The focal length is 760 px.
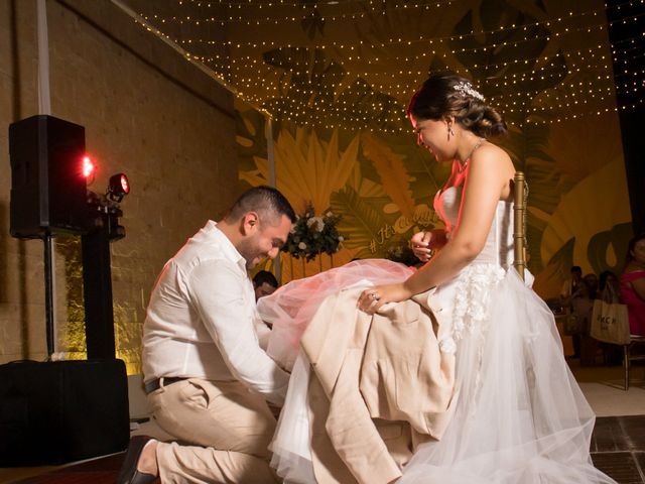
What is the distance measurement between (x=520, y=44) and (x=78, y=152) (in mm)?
6101

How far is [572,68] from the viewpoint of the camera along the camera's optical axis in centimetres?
891

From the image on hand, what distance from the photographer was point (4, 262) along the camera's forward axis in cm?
499

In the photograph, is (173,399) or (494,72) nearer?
(173,399)

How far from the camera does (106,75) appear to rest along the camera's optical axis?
6.48 m

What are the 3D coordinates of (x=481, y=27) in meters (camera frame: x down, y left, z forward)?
(-2.57, -1.91, 9.14)

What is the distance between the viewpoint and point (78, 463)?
13.5ft

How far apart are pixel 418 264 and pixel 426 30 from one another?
293cm

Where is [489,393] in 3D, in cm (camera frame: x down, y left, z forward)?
(45, -49, 224)

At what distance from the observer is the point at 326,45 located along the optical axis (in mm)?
9398

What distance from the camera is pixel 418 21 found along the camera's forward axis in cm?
928

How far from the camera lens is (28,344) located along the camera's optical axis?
16.9 feet

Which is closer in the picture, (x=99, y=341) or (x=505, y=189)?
(x=505, y=189)

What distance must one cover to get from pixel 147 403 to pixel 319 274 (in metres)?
3.89

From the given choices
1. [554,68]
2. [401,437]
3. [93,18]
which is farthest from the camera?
[554,68]

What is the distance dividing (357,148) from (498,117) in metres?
6.83

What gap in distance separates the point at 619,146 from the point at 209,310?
24.6 feet

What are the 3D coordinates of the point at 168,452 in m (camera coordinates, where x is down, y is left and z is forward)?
(0.72, 0.52, 2.59)

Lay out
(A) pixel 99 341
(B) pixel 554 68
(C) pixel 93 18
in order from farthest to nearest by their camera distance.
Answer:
(B) pixel 554 68 > (C) pixel 93 18 > (A) pixel 99 341

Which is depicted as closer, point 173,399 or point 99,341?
point 173,399

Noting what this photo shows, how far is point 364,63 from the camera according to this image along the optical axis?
9.30 m

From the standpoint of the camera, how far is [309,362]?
7.38 feet

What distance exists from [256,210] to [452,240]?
77 cm
